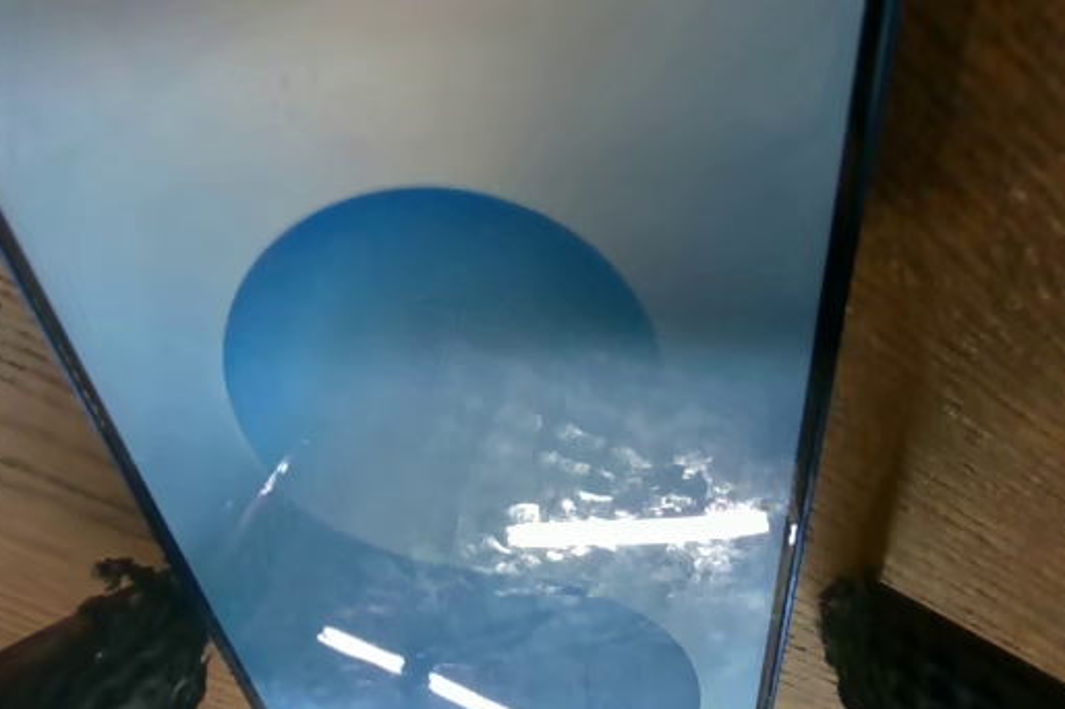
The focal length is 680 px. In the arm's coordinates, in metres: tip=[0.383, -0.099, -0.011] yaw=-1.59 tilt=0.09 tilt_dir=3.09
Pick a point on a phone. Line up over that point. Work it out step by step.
Phone: pixel (423, 241)
Spot straight below the gripper: (527, 612)
Error right in the picture ≈ -0.010 m
Error up in the picture ≈ 0.057 m
Picture right, in the arm's axes = (cos(yaw), sin(yaw)) = (cos(-1.59), sin(-1.59)) = (-0.019, -1.000)
Picture up, in the arm's axes = (-sin(yaw), cos(yaw)) = (1.000, -0.019)
Move = error right × picture right + error up × picture up = -0.010 × (-0.019, -1.000) + 0.057 × (1.000, -0.019) = (0.057, 0.009) m
New position = tip + move = (0.383, -0.099) + (0.057, 0.009) = (0.440, -0.090) m
Distance to move = √(0.057² + 0.009²) = 0.058 m
Lined up before the move (within 0.02 m)? 0.058 ≥ 0.02, so no
